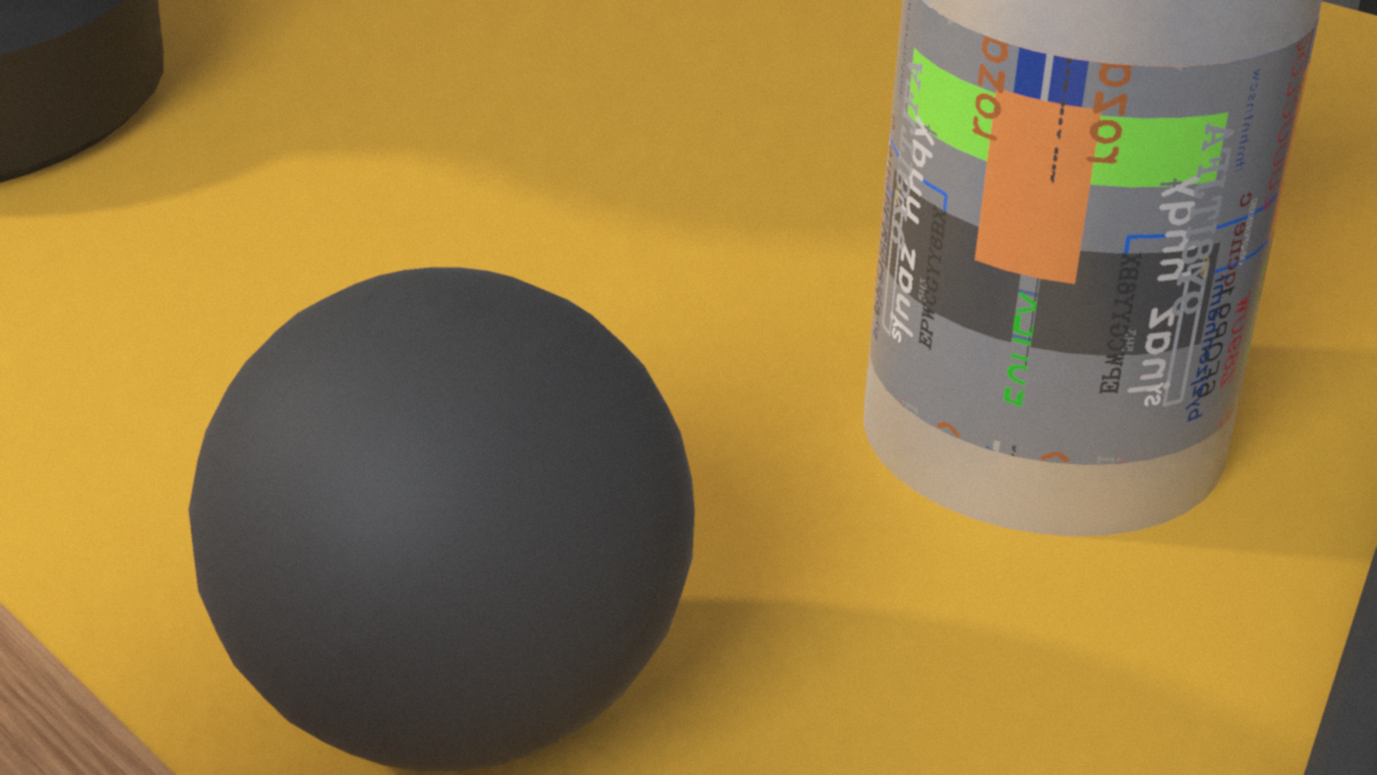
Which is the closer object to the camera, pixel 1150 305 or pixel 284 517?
pixel 284 517

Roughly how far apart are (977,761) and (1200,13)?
0.117 metres

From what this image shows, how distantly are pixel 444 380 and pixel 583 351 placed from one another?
22 mm

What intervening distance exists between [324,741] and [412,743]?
1.6 centimetres

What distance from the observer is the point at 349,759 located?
0.309 m

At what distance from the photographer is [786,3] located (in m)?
0.565

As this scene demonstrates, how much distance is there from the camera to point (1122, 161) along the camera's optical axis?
1.065 ft

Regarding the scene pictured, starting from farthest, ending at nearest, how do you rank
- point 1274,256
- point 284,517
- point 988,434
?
1. point 1274,256
2. point 988,434
3. point 284,517

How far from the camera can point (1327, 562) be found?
0.359 meters

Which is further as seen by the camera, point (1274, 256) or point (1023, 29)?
point (1274, 256)

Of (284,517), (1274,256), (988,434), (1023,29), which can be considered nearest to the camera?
(284,517)

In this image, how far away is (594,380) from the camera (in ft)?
0.920

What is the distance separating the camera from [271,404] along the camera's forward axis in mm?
275

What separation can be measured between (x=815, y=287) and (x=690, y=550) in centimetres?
14.5

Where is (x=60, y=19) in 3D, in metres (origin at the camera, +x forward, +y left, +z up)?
(0.454, 0.136, 0.080)

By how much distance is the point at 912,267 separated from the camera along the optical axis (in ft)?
1.165

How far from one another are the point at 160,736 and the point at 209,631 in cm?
2.5

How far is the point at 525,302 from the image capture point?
0.938 feet

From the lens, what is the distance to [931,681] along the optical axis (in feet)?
1.079

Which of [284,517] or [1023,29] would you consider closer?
[284,517]

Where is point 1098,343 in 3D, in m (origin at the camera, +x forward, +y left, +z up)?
(0.342, -0.067, 0.007)

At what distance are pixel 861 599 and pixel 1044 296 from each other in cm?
5.8

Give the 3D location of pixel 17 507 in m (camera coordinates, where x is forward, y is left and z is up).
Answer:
(0.359, 0.115, -0.021)
